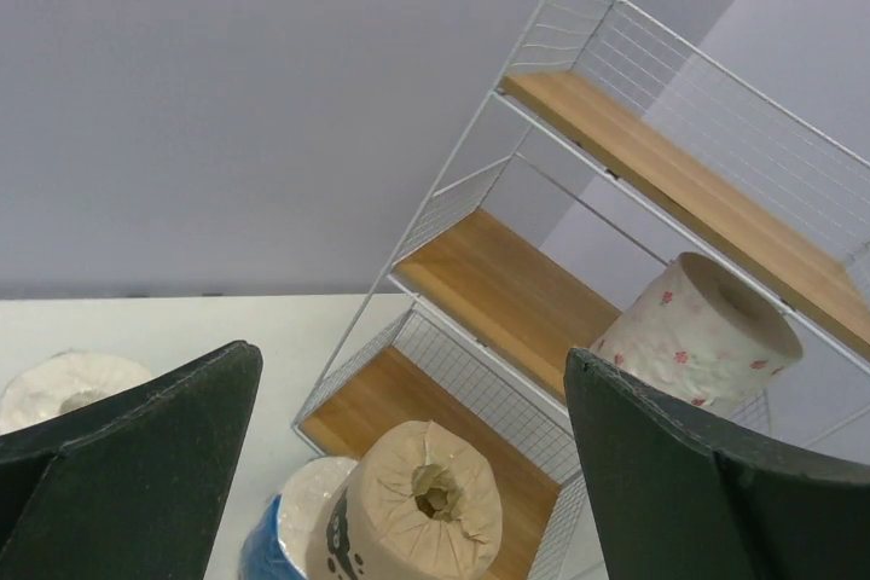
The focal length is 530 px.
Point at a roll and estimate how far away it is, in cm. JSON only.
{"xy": [410, 518], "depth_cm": 30.6}
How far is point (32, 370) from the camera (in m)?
0.378
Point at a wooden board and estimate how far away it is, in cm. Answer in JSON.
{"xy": [763, 244], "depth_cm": 32.0}
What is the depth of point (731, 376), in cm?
34.8
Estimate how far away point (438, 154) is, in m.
0.658
